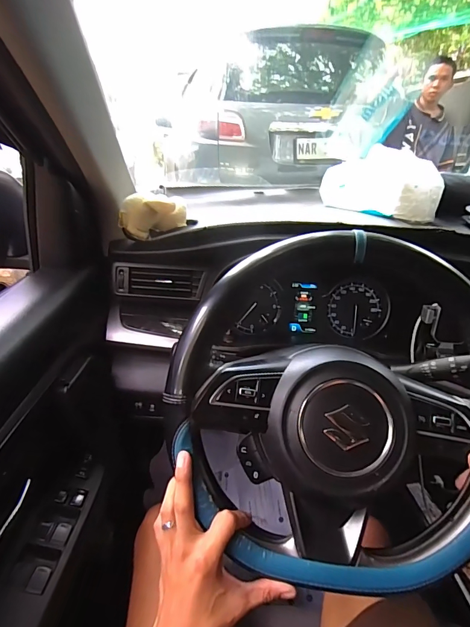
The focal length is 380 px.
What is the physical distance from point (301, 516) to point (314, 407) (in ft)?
0.380

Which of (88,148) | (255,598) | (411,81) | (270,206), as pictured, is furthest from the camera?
(411,81)

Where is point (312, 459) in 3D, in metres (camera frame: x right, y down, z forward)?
(0.076, 0.144, 0.373)

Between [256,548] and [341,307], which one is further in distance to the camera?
[341,307]

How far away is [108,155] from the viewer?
0.518m

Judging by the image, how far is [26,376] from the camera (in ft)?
1.408

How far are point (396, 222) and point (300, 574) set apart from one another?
0.538 metres

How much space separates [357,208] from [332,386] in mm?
482

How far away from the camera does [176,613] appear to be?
1.104ft

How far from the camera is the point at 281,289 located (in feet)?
2.188

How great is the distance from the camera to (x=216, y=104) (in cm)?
251.1

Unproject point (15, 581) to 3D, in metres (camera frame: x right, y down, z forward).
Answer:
(-0.238, 0.291, 0.410)

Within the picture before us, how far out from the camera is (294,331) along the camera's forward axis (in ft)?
2.212

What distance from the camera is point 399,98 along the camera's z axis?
2.208m

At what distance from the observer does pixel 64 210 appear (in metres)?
0.523

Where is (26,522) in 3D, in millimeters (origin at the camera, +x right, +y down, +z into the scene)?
(-237, 238, 430)

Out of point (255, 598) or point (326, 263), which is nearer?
point (255, 598)

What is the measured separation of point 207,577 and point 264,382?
184 millimetres

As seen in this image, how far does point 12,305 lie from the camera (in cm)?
47.1

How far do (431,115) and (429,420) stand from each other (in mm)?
2427

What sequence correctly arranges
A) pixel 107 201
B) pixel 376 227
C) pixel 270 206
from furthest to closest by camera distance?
pixel 270 206
pixel 376 227
pixel 107 201

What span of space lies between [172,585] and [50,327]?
1.066 ft

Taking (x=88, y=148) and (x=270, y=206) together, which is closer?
(x=88, y=148)
